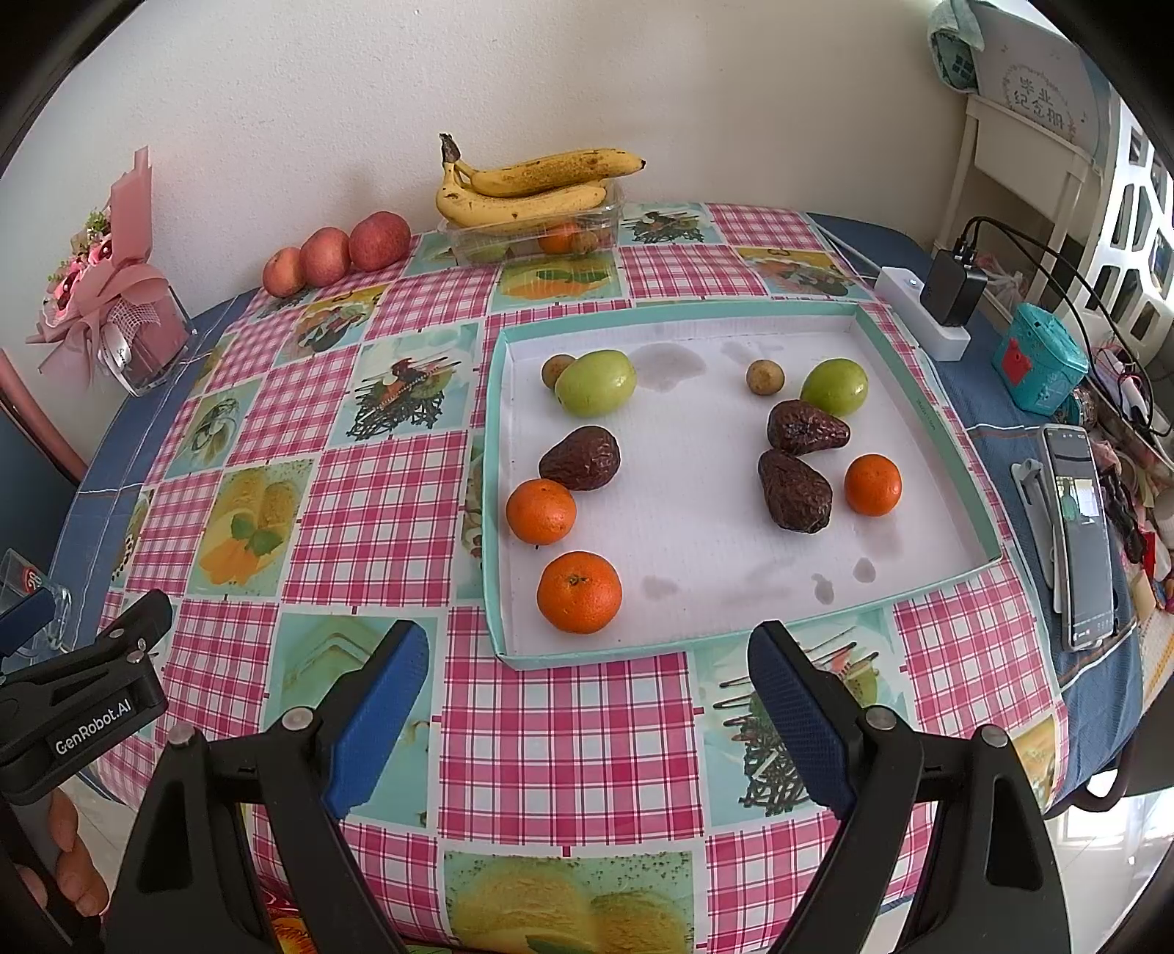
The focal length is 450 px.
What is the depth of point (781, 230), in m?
0.424
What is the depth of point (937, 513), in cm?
22.5
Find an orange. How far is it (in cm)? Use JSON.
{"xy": [580, 591], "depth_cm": 19.5}
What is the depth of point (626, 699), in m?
0.198
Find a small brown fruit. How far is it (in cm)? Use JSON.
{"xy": [764, 376], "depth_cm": 26.9}
